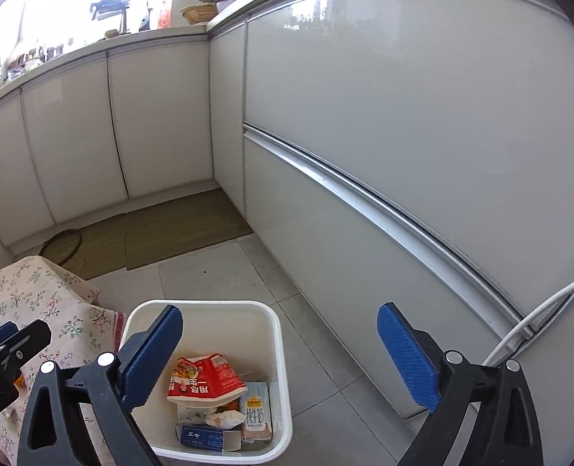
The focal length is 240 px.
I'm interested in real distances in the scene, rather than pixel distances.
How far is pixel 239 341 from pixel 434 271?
1.016ft

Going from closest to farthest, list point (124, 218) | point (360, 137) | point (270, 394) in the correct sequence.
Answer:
point (360, 137) < point (270, 394) < point (124, 218)

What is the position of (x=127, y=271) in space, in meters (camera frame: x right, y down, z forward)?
(-0.531, 0.123, 0.675)

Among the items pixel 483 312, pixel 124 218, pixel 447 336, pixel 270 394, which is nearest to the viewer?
pixel 483 312

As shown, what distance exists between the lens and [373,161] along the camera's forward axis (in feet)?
0.936

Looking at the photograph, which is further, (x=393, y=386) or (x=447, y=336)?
(x=393, y=386)

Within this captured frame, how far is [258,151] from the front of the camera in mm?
567

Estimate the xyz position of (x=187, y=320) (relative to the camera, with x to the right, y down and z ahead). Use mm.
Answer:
(-151, 133, 331)

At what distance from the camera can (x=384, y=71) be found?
0.221 metres

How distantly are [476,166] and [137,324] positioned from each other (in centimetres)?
45.4

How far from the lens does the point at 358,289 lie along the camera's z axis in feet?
1.233

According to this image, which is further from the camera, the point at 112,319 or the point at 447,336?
the point at 112,319

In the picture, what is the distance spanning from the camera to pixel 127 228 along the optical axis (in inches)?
33.49

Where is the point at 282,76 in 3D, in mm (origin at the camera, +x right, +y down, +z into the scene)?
(-6, -298, 393)

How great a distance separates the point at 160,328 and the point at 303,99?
396 mm

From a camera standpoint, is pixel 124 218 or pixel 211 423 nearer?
pixel 211 423

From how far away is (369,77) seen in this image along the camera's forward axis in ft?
0.795

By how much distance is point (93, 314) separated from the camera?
0.991 ft

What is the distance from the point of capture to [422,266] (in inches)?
9.97

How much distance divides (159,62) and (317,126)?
74.4cm

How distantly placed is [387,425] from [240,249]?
0.682m

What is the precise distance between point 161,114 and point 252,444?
1044 mm

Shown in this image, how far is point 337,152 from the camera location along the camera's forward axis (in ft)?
1.106
